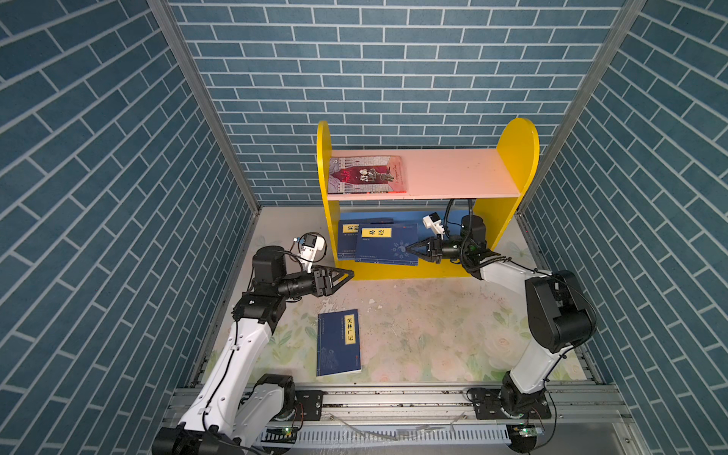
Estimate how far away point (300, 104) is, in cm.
93.5
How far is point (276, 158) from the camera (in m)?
1.097
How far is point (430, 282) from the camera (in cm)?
100.5
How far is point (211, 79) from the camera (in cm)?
88.0
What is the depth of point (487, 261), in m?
0.689
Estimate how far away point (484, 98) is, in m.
0.919
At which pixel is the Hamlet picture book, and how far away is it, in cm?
(356, 174), 73.8 cm
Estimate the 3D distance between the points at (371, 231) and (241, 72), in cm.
63.1
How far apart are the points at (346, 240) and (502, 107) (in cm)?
69.2
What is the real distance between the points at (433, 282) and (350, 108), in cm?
67.0
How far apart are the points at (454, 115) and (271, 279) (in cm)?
79.5
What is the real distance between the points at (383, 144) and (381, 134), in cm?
3.9
